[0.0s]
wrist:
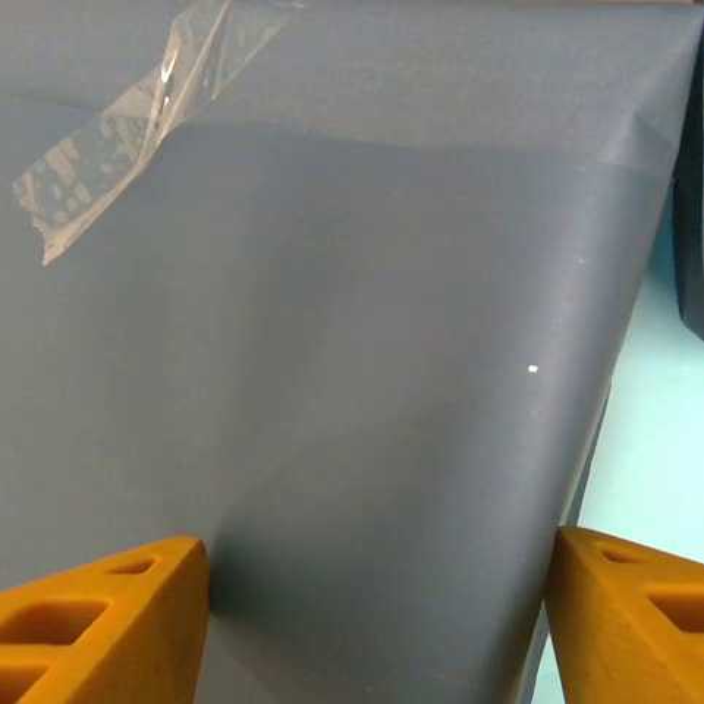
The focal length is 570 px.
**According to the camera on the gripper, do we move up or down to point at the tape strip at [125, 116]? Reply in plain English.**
Move up in the image.

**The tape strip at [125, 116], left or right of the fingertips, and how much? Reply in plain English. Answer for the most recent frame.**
It's 4.4 centimeters to the left.

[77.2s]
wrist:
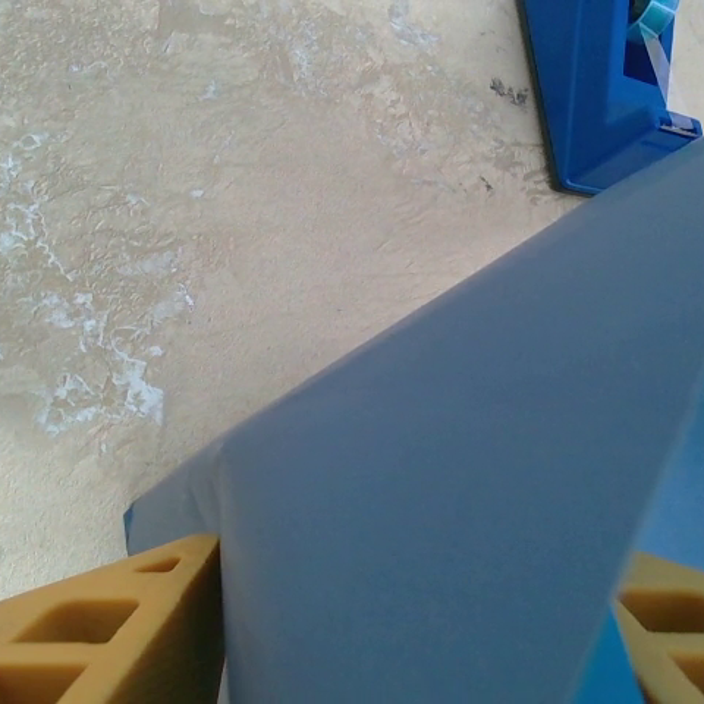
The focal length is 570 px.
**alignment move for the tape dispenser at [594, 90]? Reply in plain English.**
The move is 12.5 centimeters to the right and 6.2 centimeters up.

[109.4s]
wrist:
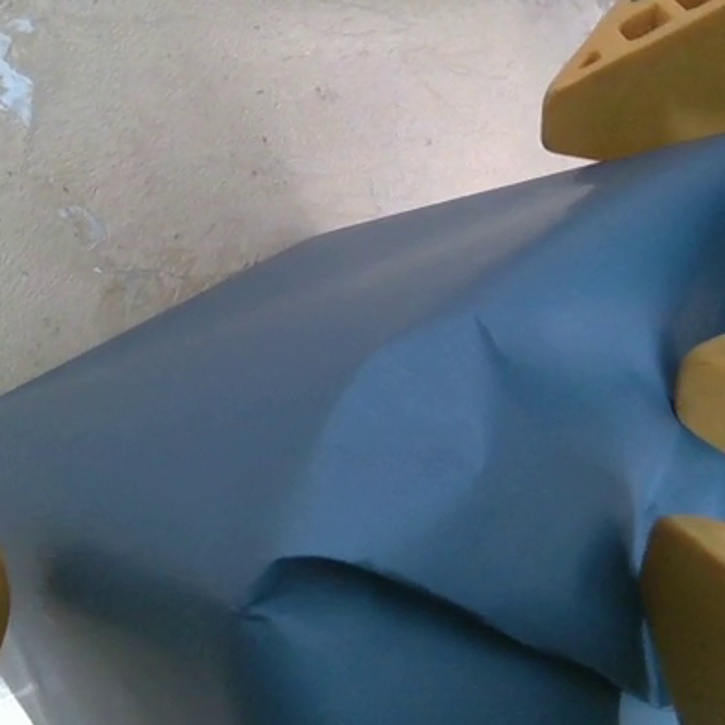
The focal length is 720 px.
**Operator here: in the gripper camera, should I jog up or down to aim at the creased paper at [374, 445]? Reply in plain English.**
Direction: up.

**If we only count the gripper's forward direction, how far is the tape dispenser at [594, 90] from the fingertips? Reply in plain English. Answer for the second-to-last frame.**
The tape dispenser at [594, 90] is 28.5 centimeters ahead.

